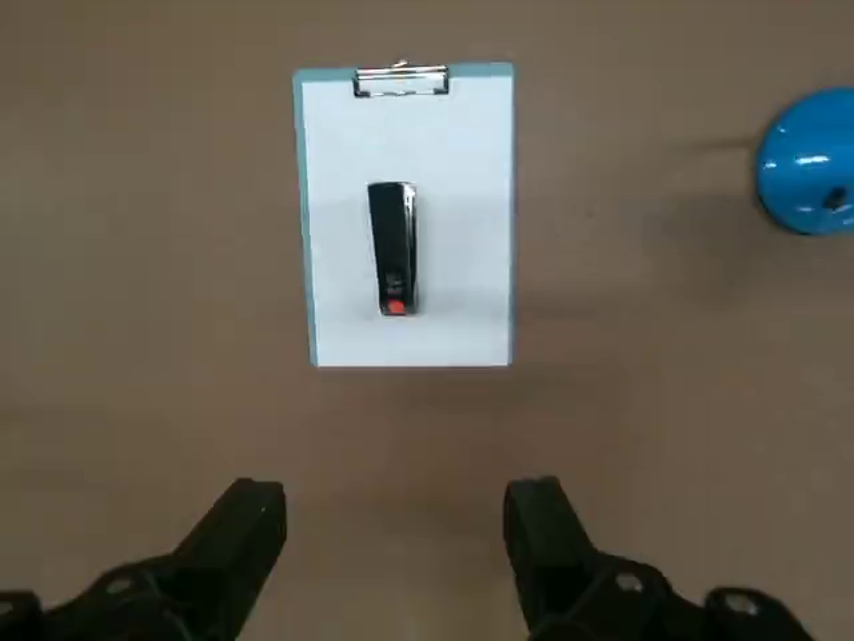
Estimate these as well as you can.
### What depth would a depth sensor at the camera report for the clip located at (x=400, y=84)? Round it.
about 51 cm

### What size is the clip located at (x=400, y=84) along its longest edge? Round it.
about 10 cm

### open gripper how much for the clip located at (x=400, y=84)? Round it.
about 3 cm

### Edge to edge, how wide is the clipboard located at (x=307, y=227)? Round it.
about 22 cm

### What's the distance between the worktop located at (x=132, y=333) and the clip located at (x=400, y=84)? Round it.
about 40 cm

